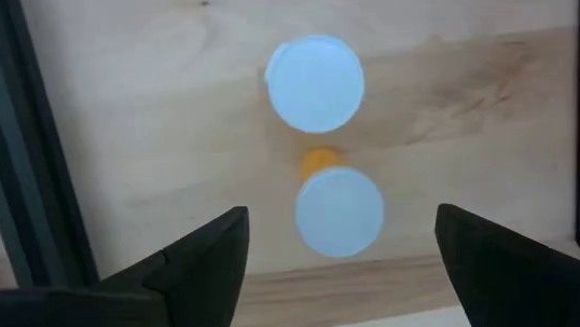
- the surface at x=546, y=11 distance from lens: 146 mm
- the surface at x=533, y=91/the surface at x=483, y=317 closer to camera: the surface at x=483, y=317
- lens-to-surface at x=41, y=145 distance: 147 mm
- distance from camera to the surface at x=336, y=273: 167 mm
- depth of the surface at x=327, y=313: 171 mm
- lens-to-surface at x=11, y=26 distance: 141 mm
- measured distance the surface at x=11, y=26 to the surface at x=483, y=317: 188 mm
